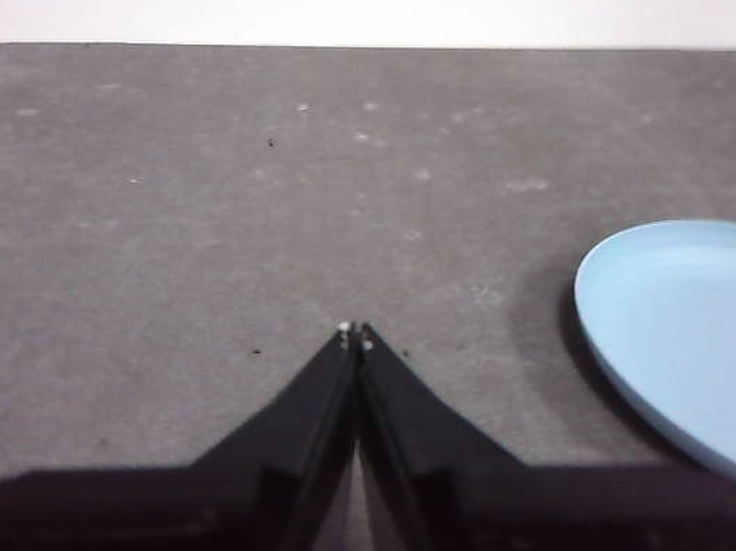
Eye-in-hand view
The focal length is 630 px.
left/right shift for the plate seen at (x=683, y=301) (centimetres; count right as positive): +18.1
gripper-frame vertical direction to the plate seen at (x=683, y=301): down
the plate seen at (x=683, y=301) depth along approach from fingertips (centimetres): 19.7
